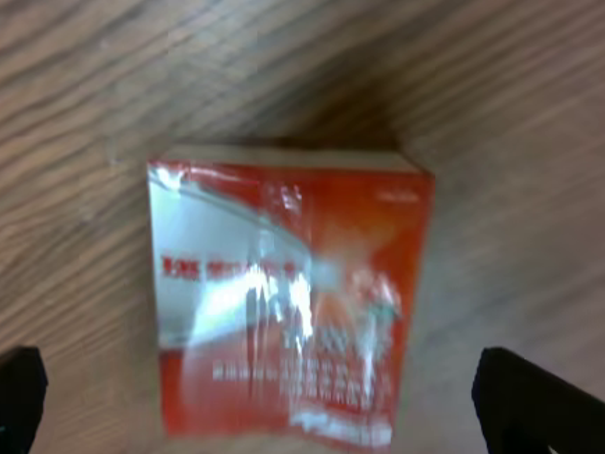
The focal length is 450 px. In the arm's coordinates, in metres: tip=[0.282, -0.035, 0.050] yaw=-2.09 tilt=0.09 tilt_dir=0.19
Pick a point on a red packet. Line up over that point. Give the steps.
Red packet: pixel (289, 227)
Where the gripper would land: (259, 301)
Gap right in the picture ~ 0.007 m
Gap up in the picture ~ 0.021 m
Picture right, in the arm's axes = (cos(yaw), sin(yaw)) = (cos(-2.09), sin(-2.09)) = (-0.496, -0.868)
Picture up, in the arm's axes = (-sin(yaw), cos(yaw)) = (0.868, -0.496)
Move = gap right * picture right + gap up * picture up = 0.007 * (-0.496, -0.868) + 0.021 * (0.868, -0.496) = (0.015, -0.016) m
New position = tip + move = (0.282, -0.035) + (0.015, -0.016) = (0.297, -0.051) m
Distance to move = sqrt(0.015**2 + (-0.016)**2) = 0.022 m
Lined up before moving (within 0.02 m)? 0.022 >= 0.02, so no
